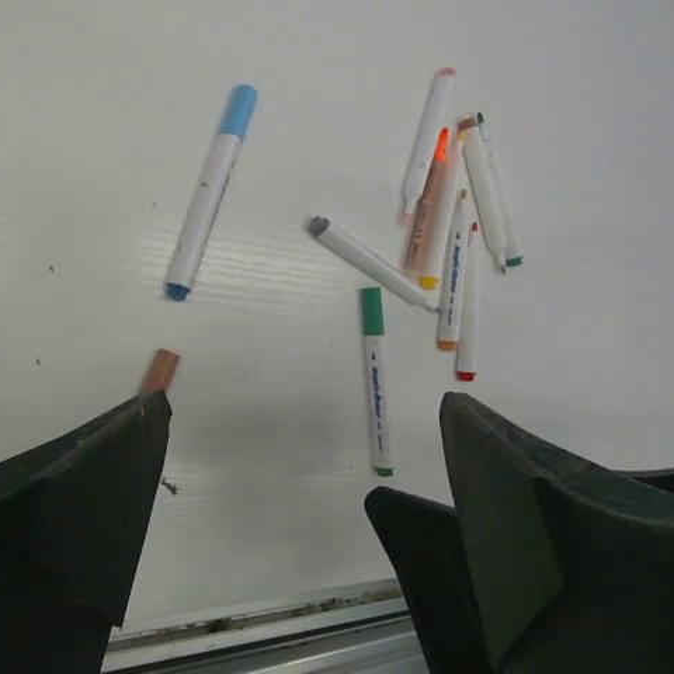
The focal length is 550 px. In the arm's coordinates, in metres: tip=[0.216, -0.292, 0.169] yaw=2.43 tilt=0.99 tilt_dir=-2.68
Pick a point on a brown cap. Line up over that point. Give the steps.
Brown cap: pixel (163, 365)
Where the gripper would land: (164, 374)
Error right in the picture ≈ 0.000 m
Error up in the picture ≈ 0.004 m
Picture right, in the arm's axes = (cos(yaw), sin(yaw)) = (cos(2.43), sin(2.43)) = (-0.757, 0.653)
Picture up, in the arm's axes = (-sin(yaw), cos(yaw)) = (-0.653, -0.757)
Move = error right × picture right + error up × picture up = 0.000 × (-0.757, 0.653) + 0.004 × (-0.653, -0.757) = (-0.003, -0.003) m
New position = tip + move = (0.216, -0.292) + (-0.003, -0.003) = (0.213, -0.295) m
Length of the move = √((-0.003)² + (-0.003)²) = 0.004 m
Lined up already (within 0.02 m)? 0.004 < 0.02, so yes
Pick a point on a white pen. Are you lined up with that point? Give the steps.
White pen: pixel (219, 162)
Where the gripper would land: (164, 374)
Error right in the picture ≈ 0.028 m
Error up in the picture ≈ 0.111 m
Picture right, in the arm's axes = (cos(yaw), sin(yaw)) = (cos(2.43), sin(2.43)) = (-0.757, 0.653)
Picture up, in the arm's axes = (-sin(yaw), cos(yaw)) = (-0.653, -0.757)
Move = error right × picture right + error up × picture up = 0.028 × (-0.757, 0.653) + 0.111 × (-0.653, -0.757) = (-0.094, -0.066) m
New position = tip + move = (0.216, -0.292) + (-0.094, -0.066) = (0.122, -0.358) m
Length of the move = √((-0.094)² + (-0.066)²) = 0.115 m
Lined up (within 0.02 m)? 0.115 ≥ 0.02, so no
